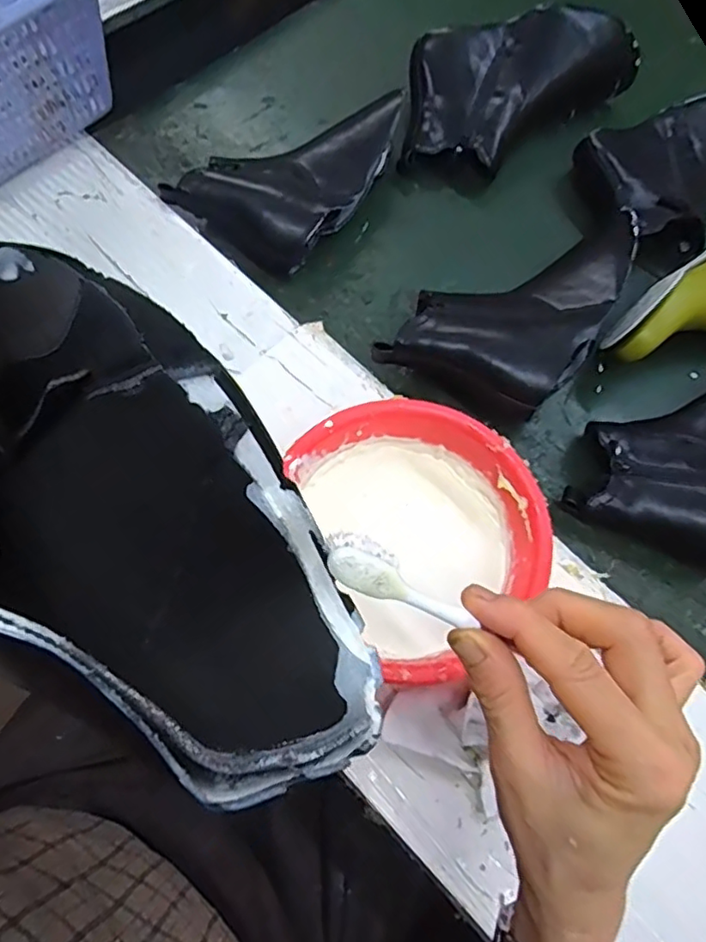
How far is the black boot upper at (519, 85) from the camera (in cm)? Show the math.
Edges: (408, 119), (639, 65)
Actual span ≈ 25.6 cm
Span in pixels = sqrt((639 - 408)^2 + (119 - 65)^2) = 237 px
Focal length ≈ 590 px
Depth = focal length * actual span / span in pixels = 590 * 25.6 / 237 = 63.7 cm
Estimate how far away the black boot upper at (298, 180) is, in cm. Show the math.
Edges: (158, 189), (404, 97)
Actual span ≈ 26.8 cm
Span in pixels = sqrt((404 - 158)^2 + (189 - 97)^2) = 263 px
Depth = focal length * actual span / span in pixels = 590 * 26.8 / 263 = 60.1 cm
